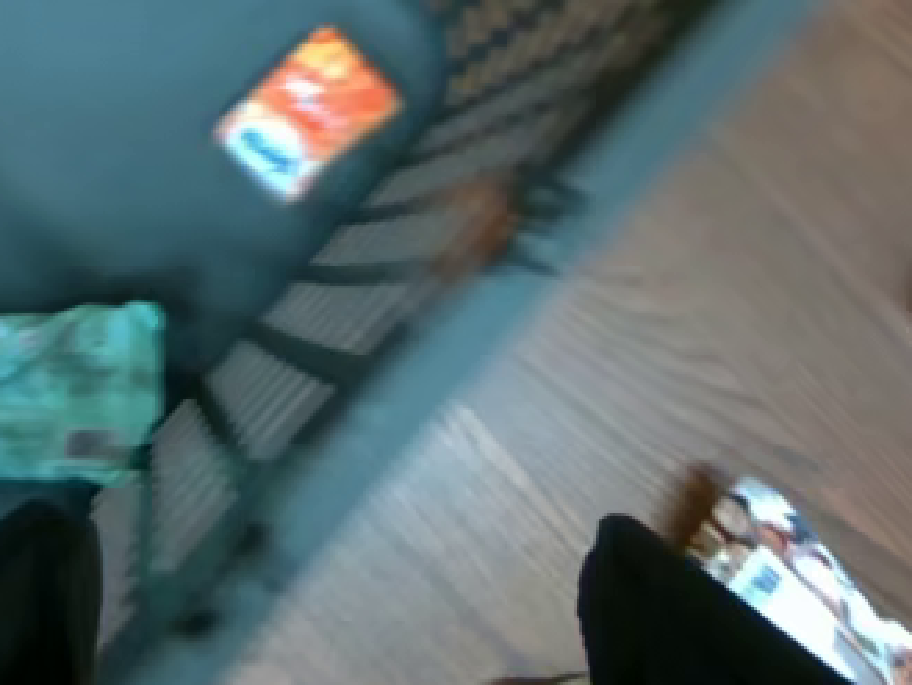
Camera's view: is leftward or rightward the way to push the orange packet at (x=320, y=103) so it ends up touching the light teal packet at (x=26, y=389)?
Answer:
Leftward.
In a copy of this image mirrored left-to-right, is the orange packet at (x=320, y=103) to the left or right of the light teal packet at (x=26, y=389)?
Answer:
Left.
A scanner reads this picture one horizontal line at a time, beginning with the bottom line. Which of the orange packet at (x=320, y=103) or the light teal packet at (x=26, y=389) does it reach first?
Answer:
The light teal packet.
